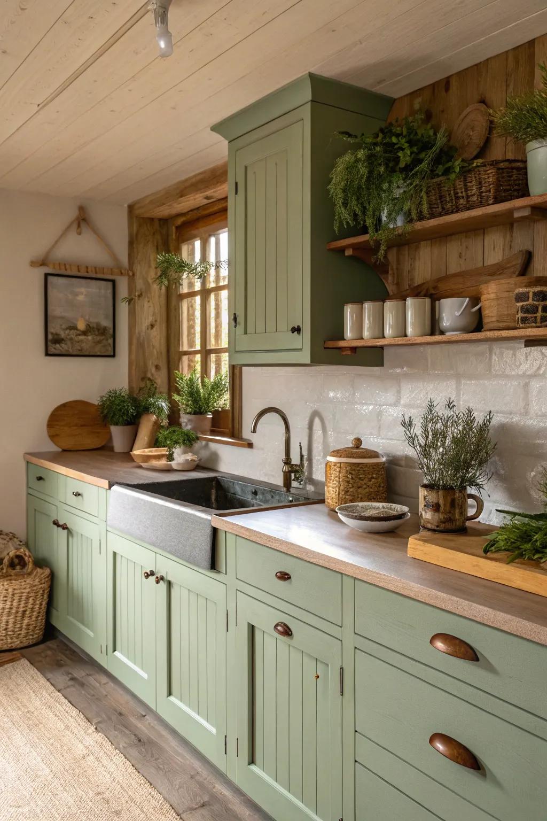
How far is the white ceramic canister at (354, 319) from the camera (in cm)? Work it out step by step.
Opposite edges: (353, 302), (353, 340)
Actual size ≈ 12.4 cm
Size in the image = 340 − 302 = 38 px
Focal length ≈ 690 px
Distance from the camera = focal length × actual size / size in the image = 690 × 12.4 / 38 = 225.2 cm
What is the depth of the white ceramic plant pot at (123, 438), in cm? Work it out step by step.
Opposite edges: (123, 425), (123, 453)
Actual size ≈ 15.9 cm
Size in the image = 453 − 425 = 28 px
Distance from the camera = focal length × actual size / size in the image = 690 × 15.9 / 28 = 391.8 cm
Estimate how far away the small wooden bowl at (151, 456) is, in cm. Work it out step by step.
Opposite edges: (131, 456), (168, 455)
Actual size ≈ 18.6 cm
Size in the image = √((168 − 131)² + (456 − 455)²) = 37 px
Distance from the camera = focal length × actual size / size in the image = 690 × 18.6 / 37 = 346.9 cm
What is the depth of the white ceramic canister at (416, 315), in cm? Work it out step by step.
Opposite edges: (418, 297), (418, 337)
Actual size ≈ 12.0 cm
Size in the image = 337 − 297 = 40 px
Distance from the camera = focal length × actual size / size in the image = 690 × 12.0 / 40 = 207.0 cm
